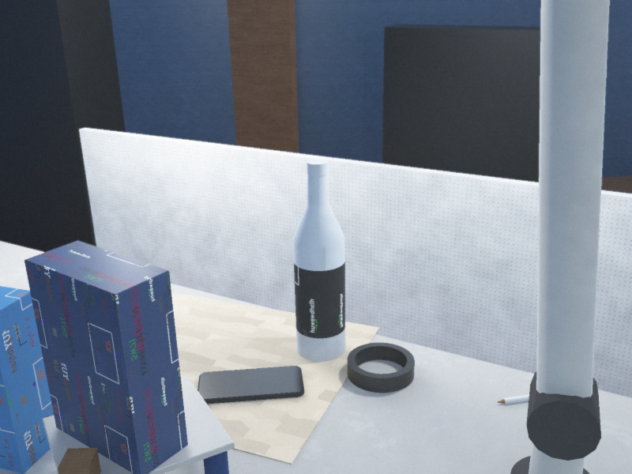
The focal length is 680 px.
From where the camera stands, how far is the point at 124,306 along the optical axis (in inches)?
24.40

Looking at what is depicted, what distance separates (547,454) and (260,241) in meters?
1.003

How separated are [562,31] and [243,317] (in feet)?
2.481

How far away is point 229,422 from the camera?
2.941 feet

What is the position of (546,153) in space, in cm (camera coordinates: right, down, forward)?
(20.4, -7.4, 60.4)

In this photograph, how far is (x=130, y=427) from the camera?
66.4cm

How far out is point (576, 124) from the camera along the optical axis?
0.578 metres

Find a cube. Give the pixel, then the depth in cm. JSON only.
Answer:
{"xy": [80, 461], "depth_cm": 66.5}

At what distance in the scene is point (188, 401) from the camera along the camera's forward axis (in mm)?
805

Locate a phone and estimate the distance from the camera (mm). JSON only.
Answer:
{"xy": [251, 384], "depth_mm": 963}

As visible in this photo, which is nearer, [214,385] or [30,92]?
[214,385]

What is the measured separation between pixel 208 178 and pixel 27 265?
938 mm

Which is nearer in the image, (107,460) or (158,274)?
(158,274)

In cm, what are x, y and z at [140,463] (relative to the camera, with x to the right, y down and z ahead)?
(-17.4, 22.5, 67.7)

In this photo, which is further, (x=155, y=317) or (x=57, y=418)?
(x=57, y=418)

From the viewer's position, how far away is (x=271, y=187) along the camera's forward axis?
1.530 metres

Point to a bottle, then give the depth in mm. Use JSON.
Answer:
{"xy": [319, 272], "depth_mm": 977}

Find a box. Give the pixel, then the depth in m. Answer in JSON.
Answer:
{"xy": [110, 352], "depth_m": 0.644}

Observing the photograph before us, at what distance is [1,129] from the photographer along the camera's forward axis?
2.398 metres

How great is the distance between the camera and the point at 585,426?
2.169 ft

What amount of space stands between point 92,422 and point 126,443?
5.5cm
